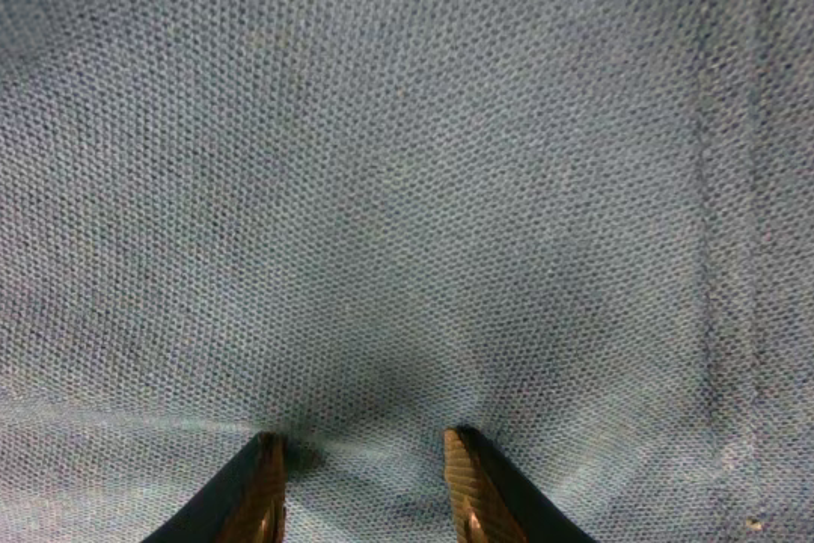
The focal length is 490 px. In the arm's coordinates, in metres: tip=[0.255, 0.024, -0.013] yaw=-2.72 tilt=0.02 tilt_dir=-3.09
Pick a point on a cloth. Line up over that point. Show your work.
Cloth: pixel (351, 225)
Spot straight below the gripper: (378, 450)
Gap right in the picture ≈ -0.005 m
Gap up in the picture ≈ 0.046 m
Picture right, in the arm's axes = (cos(yaw), sin(yaw)) = (cos(-2.72), sin(-2.72)) = (-0.912, -0.409)
Picture up, in the arm's axes = (-sin(yaw), cos(yaw)) = (0.409, -0.912)
Move = gap right × picture right + gap up × picture up = -0.005 × (-0.912, -0.409) + 0.046 × (0.409, -0.912) = (0.023, -0.040) m
Goal = tip + move = (0.255, 0.024) + (0.023, -0.040) = (0.278, -0.016) m
Length of the move = √(0.023² + (-0.040)²) = 0.046 m
Lined up already (within 0.02 m)? 0.046 ≥ 0.02, so no
